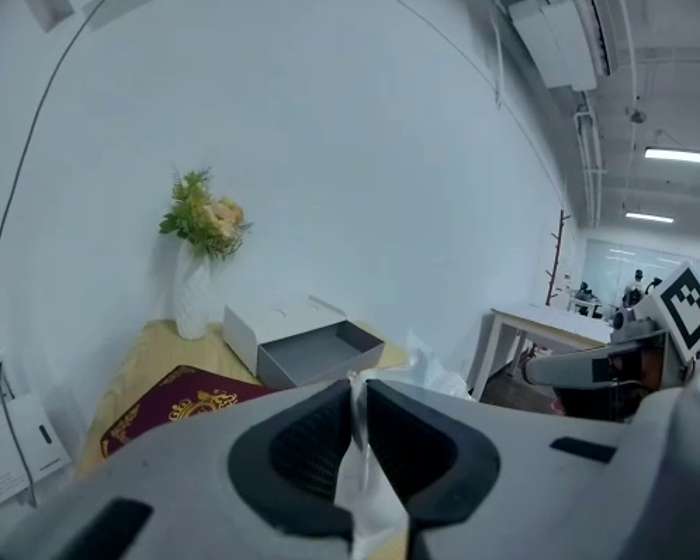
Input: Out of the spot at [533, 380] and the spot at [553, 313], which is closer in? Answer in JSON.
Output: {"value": "spot at [533, 380]"}
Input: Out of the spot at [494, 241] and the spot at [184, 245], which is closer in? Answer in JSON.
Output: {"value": "spot at [184, 245]"}
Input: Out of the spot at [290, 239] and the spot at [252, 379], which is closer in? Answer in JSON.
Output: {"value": "spot at [252, 379]"}
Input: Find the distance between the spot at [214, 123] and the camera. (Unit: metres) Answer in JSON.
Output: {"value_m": 0.373}
